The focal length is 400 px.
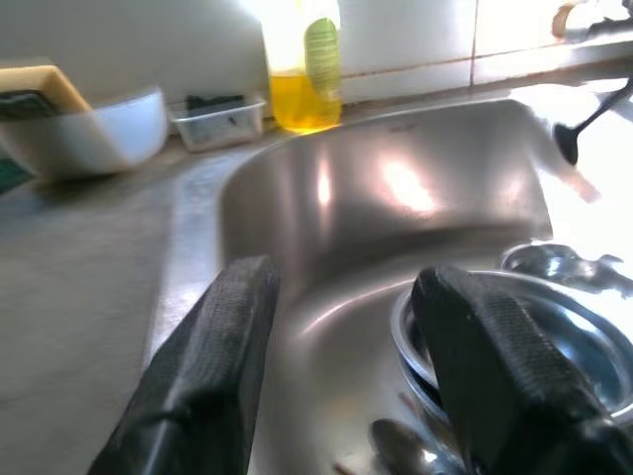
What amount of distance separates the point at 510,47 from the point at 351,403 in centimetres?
45.4

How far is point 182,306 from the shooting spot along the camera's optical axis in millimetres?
169

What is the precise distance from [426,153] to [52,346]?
39.0 cm

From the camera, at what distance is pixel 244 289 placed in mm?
76

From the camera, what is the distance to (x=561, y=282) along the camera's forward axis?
42.0 centimetres

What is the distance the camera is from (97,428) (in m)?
0.121

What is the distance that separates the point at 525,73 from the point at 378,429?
0.463 m

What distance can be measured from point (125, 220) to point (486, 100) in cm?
39.1

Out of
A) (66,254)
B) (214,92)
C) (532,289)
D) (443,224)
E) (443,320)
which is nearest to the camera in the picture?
(443,320)

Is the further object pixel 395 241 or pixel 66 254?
pixel 395 241

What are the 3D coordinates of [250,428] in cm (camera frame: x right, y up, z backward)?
(-1.2, -3.3, -6.8)

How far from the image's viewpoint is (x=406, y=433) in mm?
313

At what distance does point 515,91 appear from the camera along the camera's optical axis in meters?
0.463

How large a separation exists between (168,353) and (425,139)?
424mm

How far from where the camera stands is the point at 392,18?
1.436 feet

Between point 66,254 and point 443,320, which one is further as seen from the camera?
point 66,254

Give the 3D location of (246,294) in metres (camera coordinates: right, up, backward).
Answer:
(-0.013, -0.011, -0.074)

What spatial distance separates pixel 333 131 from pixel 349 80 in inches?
3.47

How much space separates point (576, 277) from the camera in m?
0.423

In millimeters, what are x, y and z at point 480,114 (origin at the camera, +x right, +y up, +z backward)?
(179, 136, -446)

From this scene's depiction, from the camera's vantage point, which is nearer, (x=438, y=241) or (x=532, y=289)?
(x=532, y=289)

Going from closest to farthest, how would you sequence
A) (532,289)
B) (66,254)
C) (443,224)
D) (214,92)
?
(66,254), (532,289), (214,92), (443,224)

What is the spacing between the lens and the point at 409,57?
18.21 inches
